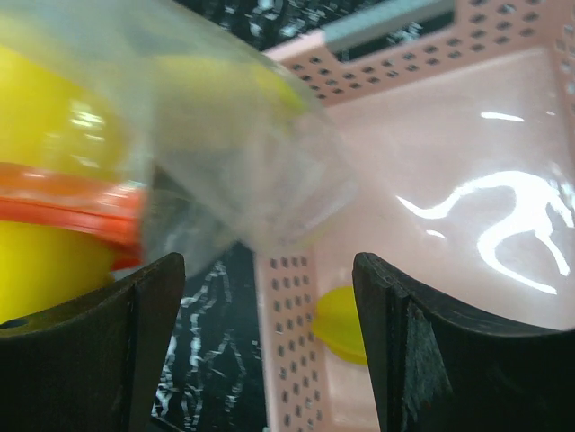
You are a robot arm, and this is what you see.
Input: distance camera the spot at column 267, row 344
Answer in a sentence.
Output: The camera is separated from the spot at column 267, row 344 by 228 mm.
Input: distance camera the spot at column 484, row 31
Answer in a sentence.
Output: The camera is separated from the spot at column 484, row 31 by 227 mm.
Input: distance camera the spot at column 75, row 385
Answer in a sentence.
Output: The camera is separated from the spot at column 75, row 385 by 68 mm.
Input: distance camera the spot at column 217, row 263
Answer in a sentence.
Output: The camera is separated from the spot at column 217, row 263 by 354 mm.
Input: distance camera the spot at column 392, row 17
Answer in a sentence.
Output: The camera is separated from the spot at column 392, row 17 by 213 mm.
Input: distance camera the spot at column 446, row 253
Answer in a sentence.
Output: The camera is separated from the spot at column 446, row 253 by 260 mm.
